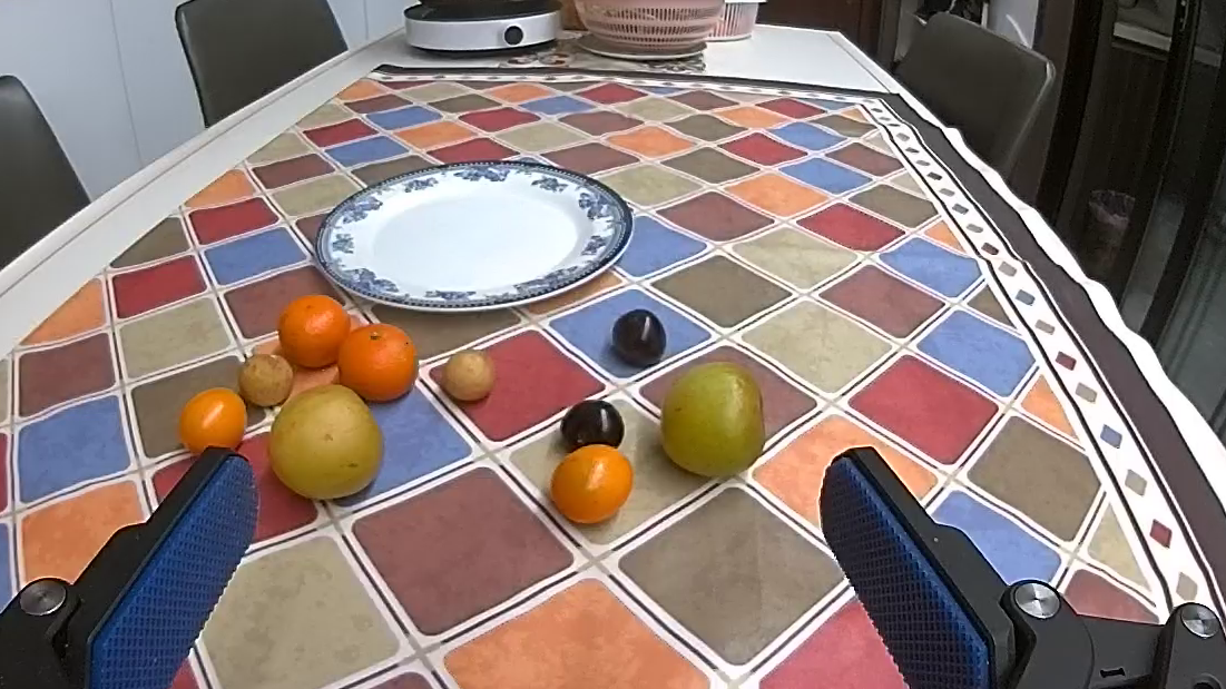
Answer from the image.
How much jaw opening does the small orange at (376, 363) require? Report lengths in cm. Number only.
3.9
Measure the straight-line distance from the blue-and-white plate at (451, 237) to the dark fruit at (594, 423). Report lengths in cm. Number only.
22.4
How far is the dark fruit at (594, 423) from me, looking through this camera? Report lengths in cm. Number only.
28.9
